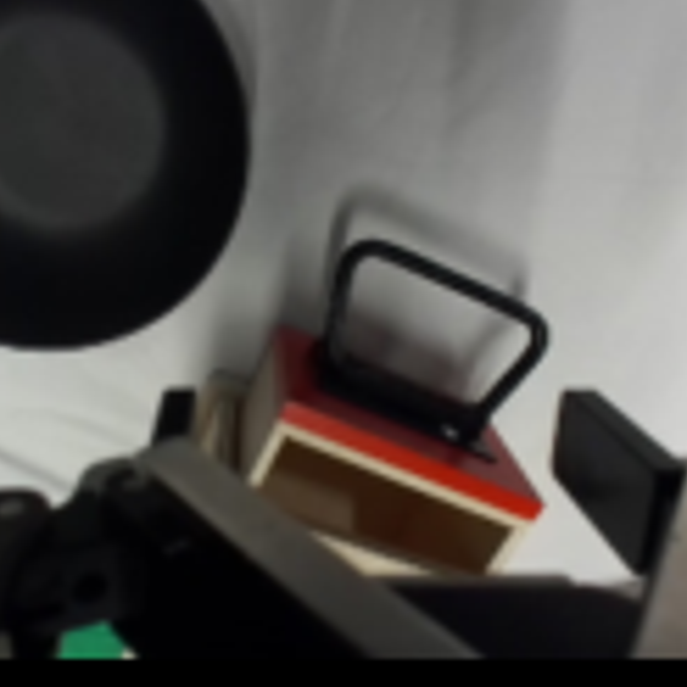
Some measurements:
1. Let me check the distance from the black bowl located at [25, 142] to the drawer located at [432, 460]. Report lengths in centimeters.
A straight line from the black bowl located at [25, 142] to the drawer located at [432, 460] would be 23.9 cm long.
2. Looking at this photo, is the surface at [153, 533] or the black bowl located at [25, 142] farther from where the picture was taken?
Between the surface at [153, 533] and the black bowl located at [25, 142], the more distant from the lens is the black bowl located at [25, 142].
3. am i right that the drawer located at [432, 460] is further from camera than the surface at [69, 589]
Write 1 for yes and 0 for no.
1
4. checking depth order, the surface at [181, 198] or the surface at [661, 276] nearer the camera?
Looking at the surface at [181, 198] and the surface at [661, 276], what sits nearer the lens is the surface at [181, 198].
